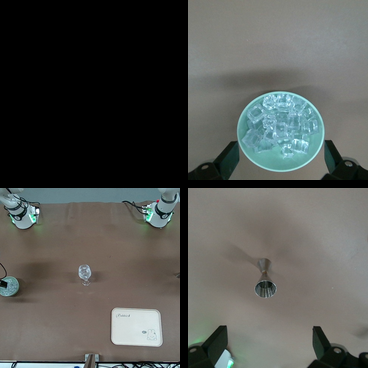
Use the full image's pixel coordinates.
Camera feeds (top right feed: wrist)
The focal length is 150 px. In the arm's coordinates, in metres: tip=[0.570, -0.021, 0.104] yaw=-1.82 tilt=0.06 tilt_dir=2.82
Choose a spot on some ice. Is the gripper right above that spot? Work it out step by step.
Ice: at (281, 125)
Spot straight below the gripper: (284, 118)
Offset right in the image: about -0.005 m
Offset up in the image: about -0.012 m
Image right, in the arm's axes = (cos(yaw), sin(yaw)) = (cos(-1.82), sin(-1.82)) = (-0.247, -0.969)
Image up, in the arm's axes = (-sin(yaw), cos(yaw)) = (0.969, -0.247)
Move = offset right * image right + offset up * image up = -0.005 * (-0.247, -0.969) + (-0.012) * (0.969, -0.247) = (-0.010, 0.008) m
Target = tip + move = (0.570, -0.021) + (-0.010, 0.008) = (0.560, -0.013) m
Distance to move = sqrt((-0.010)^2 + 0.008^2) = 0.013 m
Lined up (within 0.02 m)? 0.013 < 0.02, so yes
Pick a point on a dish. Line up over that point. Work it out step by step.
Dish: at (279, 163)
Spot straight below the gripper: (284, 118)
Offset right in the image: about -0.010 m
Offset up in the image: about -0.079 m
Image right, in the arm's axes = (cos(yaw), sin(yaw)) = (cos(-1.82), sin(-1.82)) = (-0.247, -0.969)
Image up, in the arm's axes = (-sin(yaw), cos(yaw)) = (0.969, -0.247)
Move = offset right * image right + offset up * image up = -0.010 * (-0.247, -0.969) + (-0.079) * (0.969, -0.247) = (-0.074, 0.029) m
Target = tip + move = (0.570, -0.021) + (-0.074, 0.029) = (0.496, 0.008) m
Distance to move = sqrt((-0.074)^2 + 0.029^2) = 0.079 m
Lined up before moving (within 0.02 m)? 0.079 >= 0.02, so no
